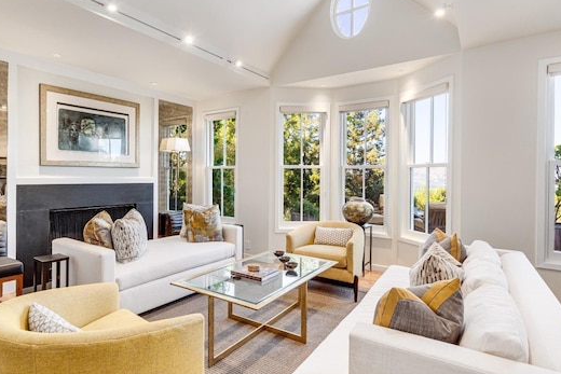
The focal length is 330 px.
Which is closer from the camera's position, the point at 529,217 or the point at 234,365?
the point at 234,365

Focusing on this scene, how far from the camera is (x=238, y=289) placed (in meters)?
2.39

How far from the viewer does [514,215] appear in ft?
10.8

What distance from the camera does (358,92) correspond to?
4.69 metres

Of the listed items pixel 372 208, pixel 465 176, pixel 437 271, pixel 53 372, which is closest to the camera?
pixel 53 372

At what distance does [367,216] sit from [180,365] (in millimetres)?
3180

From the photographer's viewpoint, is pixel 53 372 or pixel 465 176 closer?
pixel 53 372

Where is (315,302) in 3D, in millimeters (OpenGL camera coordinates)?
(344, -1161, -3360)

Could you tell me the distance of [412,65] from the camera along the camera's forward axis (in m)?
3.92

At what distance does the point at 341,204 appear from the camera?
4857mm

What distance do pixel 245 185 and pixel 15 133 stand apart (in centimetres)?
293

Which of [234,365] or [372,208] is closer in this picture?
[234,365]

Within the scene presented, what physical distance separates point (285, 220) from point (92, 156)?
2797 millimetres

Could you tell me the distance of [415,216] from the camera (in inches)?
172

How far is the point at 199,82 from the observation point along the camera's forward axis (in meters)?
4.55

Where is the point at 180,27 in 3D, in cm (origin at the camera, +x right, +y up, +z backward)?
(-107, 171, -343)

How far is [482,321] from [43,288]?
3229mm

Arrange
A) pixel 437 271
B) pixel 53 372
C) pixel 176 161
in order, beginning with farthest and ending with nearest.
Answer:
pixel 176 161, pixel 437 271, pixel 53 372

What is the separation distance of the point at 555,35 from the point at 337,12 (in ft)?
7.44

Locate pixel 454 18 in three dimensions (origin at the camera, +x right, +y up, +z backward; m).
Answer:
(1.77, 1.72, -3.45)

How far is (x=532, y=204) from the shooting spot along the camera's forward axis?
10.6 feet

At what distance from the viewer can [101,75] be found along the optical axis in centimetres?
405

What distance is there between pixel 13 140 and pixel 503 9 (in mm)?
4721
